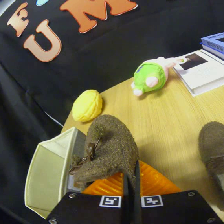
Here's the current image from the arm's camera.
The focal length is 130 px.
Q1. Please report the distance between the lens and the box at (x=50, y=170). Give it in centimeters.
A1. Estimated at 31.2 cm.

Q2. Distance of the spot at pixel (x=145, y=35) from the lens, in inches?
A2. Maybe 20.8 in.

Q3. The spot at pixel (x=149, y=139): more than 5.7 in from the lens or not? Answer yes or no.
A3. yes

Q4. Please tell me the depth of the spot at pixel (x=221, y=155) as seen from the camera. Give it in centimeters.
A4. That's 13.6 cm.

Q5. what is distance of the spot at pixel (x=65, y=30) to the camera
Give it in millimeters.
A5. Close to 557 mm.

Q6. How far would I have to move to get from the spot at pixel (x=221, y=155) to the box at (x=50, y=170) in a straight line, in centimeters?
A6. My estimate is 41.3 cm.

